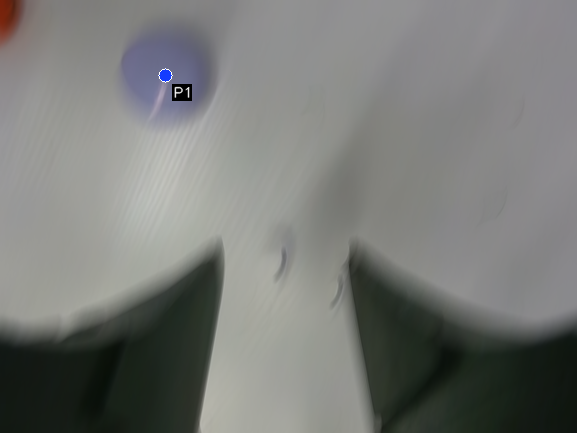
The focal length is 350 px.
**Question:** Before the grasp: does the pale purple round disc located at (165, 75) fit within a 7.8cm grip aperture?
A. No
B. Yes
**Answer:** B. Yes

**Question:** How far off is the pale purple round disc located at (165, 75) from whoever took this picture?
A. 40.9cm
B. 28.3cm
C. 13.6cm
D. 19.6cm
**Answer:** D. 19.6cm

